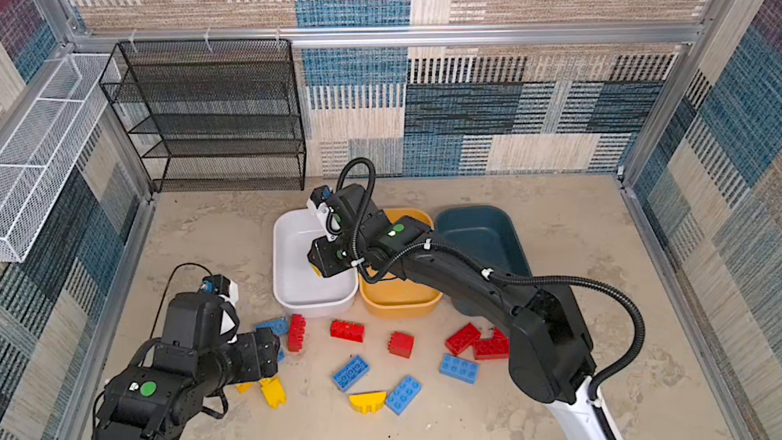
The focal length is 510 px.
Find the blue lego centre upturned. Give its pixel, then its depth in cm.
(353, 371), 90.8 cm
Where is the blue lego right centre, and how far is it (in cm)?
(456, 367), 91.3 cm
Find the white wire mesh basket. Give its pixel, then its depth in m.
(76, 94), 0.912 m
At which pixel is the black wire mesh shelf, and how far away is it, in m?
(200, 114), 1.122 m
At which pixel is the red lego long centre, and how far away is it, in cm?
(339, 329), 95.2 cm
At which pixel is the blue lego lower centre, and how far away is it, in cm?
(406, 391), 88.7 cm
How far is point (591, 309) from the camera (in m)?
1.01
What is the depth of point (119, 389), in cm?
50.5
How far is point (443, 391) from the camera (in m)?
0.91
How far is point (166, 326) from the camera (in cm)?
56.0
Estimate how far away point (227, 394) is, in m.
0.90
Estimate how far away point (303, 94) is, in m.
1.08
